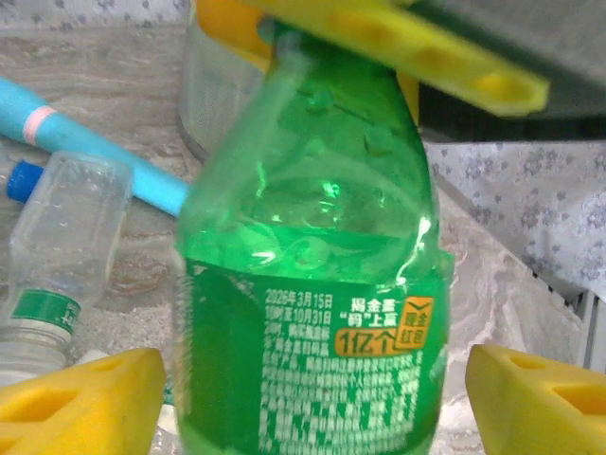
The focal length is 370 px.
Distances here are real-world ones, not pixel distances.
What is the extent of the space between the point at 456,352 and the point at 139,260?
1.046ft

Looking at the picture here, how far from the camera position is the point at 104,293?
10.96 inches

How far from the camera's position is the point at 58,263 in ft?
0.747

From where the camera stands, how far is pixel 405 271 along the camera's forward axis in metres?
0.065

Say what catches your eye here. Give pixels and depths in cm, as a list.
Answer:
- teal tube (85, 143): 31.4 cm

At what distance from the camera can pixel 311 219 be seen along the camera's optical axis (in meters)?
0.065

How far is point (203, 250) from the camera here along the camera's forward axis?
0.065 metres

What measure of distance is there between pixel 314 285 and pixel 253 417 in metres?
0.026

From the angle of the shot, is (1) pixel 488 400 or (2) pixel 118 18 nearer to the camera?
(1) pixel 488 400

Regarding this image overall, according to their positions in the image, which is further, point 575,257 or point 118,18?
point 575,257

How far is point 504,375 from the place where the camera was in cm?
7.6

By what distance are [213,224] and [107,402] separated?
40 millimetres

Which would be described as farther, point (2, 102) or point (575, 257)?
point (575, 257)

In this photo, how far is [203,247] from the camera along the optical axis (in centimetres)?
6.5

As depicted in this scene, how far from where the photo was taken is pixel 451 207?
0.555 m

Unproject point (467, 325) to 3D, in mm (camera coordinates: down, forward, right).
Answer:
(108, 412, 178)

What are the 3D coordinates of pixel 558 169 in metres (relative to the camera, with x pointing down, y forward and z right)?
(-0.085, 0.530, 0.361)

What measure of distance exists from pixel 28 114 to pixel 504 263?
57.3 centimetres
